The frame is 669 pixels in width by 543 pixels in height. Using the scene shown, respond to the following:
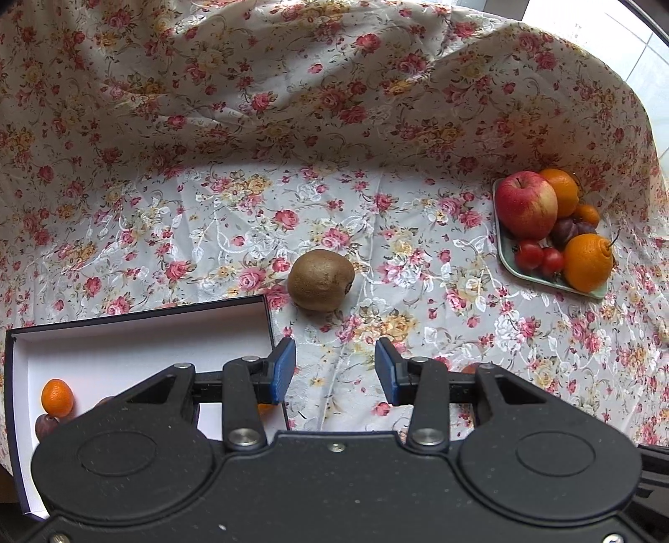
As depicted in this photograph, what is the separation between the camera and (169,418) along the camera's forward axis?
6.1cm

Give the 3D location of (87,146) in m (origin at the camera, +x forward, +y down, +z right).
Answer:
(0.283, -0.164, -0.326)

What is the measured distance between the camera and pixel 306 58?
26.8cm

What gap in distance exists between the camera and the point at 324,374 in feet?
0.81

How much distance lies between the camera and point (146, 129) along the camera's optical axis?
0.949 feet

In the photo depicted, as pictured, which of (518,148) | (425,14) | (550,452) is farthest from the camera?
(518,148)

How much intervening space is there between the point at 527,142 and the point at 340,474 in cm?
39.0

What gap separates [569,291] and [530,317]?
0.259 feet

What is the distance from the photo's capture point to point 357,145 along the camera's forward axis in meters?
0.35

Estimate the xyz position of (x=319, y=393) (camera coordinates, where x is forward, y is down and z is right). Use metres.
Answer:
(0.239, 0.098, -0.015)

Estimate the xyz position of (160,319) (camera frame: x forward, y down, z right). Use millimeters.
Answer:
(229, 40, -148)

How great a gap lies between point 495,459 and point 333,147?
35.5 centimetres

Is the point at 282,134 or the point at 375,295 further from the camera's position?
the point at 282,134

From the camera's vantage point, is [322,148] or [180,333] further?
[322,148]

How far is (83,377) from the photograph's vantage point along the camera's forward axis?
0.708 feet

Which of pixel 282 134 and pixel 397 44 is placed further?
pixel 282 134

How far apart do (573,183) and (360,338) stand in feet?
1.03

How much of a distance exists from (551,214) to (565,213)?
70 mm

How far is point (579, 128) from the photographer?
0.870 ft

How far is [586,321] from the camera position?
27.6cm

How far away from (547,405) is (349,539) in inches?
2.34

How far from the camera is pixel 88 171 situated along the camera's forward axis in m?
0.30

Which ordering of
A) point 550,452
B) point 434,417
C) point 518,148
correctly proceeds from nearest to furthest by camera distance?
point 550,452, point 434,417, point 518,148
